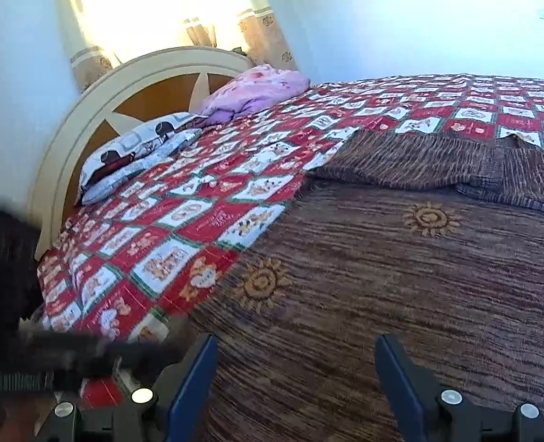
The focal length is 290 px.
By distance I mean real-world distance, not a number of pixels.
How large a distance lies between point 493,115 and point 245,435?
2.089 ft

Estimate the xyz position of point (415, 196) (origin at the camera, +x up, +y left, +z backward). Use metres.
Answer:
(0.029, -0.145, -0.269)

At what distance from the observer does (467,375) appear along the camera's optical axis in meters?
0.114

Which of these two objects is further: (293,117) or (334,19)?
(334,19)

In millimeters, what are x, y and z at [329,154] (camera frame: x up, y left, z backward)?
(115, -96, -482)

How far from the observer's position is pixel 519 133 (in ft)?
1.117

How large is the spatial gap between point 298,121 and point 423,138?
0.456m

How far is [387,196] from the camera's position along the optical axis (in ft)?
0.937

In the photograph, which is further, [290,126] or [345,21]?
[345,21]

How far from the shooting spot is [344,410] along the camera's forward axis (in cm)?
13.4

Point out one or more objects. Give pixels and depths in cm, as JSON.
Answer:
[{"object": "patterned pillow", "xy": [136, 150], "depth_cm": 101.7}, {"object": "brown knitted sweater", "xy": [434, 296], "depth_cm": 16.6}, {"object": "cream headboard", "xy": [113, 98], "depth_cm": 118.7}, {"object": "red patchwork bedspread", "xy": [207, 216], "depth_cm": 42.3}]

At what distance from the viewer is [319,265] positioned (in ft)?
0.776

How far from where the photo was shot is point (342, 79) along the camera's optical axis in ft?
7.574

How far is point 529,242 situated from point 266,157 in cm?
49.8

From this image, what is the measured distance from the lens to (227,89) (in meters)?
1.413

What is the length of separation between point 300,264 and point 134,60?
1.514 meters

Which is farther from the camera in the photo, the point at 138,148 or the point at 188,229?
the point at 138,148

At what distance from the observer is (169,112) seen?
1.430m
